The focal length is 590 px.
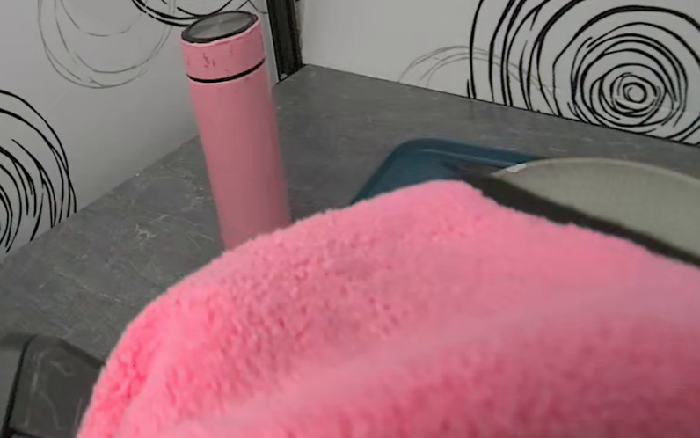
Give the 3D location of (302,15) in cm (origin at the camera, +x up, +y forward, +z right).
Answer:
(29.1, 91.3, -7.3)

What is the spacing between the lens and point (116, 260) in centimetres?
57.9

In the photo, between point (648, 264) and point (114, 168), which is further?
point (114, 168)

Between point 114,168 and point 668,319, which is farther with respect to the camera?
point 114,168

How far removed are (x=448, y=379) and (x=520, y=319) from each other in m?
0.012

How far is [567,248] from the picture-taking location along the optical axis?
0.300ft

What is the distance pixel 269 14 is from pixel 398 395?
2.893ft

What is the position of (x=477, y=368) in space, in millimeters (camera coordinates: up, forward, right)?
(-15, 75, 12)

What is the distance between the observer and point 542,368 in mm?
75

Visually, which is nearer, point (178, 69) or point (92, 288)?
point (92, 288)

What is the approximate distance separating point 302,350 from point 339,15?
849 mm

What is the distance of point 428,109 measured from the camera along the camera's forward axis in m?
0.758

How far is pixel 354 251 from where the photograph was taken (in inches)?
3.62

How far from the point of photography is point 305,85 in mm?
847

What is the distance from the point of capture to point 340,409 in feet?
0.234

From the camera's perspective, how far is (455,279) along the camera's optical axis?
8.8 cm

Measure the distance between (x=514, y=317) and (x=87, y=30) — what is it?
0.705 meters
